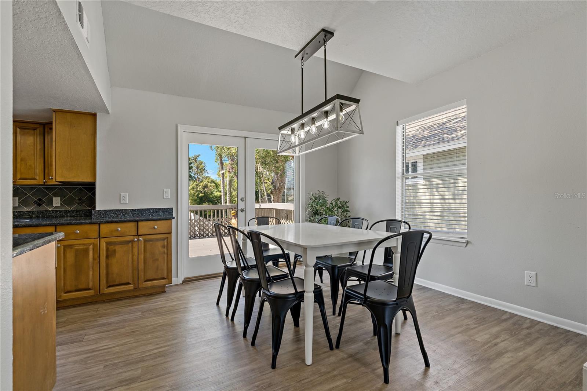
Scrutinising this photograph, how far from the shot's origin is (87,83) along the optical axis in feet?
8.25

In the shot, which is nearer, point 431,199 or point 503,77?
point 503,77

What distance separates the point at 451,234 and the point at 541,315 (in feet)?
3.52

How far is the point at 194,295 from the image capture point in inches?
129

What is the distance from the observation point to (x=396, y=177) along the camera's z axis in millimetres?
3965

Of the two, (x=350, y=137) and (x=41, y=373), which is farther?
(x=350, y=137)

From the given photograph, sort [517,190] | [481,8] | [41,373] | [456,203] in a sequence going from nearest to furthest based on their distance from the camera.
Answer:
[41,373] → [481,8] → [517,190] → [456,203]

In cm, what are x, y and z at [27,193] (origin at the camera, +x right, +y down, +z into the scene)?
(-322, -2, 347)

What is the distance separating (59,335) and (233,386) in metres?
1.70

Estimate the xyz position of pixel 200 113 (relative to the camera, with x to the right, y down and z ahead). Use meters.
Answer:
(-1.30, -1.15, 3.99)

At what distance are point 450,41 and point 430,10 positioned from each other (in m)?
0.61

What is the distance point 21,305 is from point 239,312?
5.92ft

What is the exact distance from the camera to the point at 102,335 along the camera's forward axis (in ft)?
7.69

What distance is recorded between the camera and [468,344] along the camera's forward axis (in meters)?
2.14

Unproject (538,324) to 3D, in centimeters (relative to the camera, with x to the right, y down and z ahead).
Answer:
(213, 112, 248)

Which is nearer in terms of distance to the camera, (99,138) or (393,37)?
(393,37)

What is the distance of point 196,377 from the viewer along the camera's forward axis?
1.78 metres

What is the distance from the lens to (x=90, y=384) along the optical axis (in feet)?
5.65

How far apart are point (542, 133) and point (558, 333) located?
1691mm

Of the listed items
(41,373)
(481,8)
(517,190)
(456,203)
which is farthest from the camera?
(456,203)

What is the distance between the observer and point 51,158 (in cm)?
337

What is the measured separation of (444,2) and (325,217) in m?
2.52

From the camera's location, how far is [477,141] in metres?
3.05
